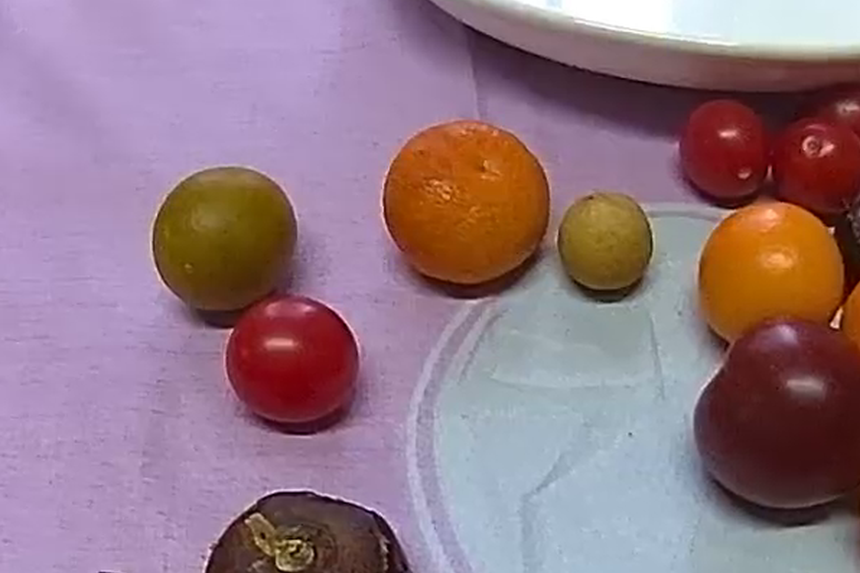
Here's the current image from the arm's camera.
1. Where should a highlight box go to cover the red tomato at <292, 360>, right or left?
left
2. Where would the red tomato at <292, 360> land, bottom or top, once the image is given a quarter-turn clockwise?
top
